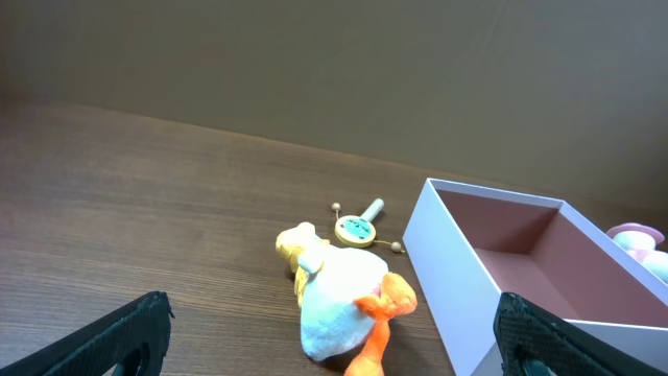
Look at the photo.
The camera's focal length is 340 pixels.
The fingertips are 17 cm off the table.
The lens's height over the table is 25 cm.
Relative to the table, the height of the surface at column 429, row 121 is 9 cm.
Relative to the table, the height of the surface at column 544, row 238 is 4 cm.
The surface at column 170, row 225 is 0 cm above the table.
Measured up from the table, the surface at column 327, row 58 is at 15 cm.
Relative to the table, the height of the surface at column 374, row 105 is 10 cm.
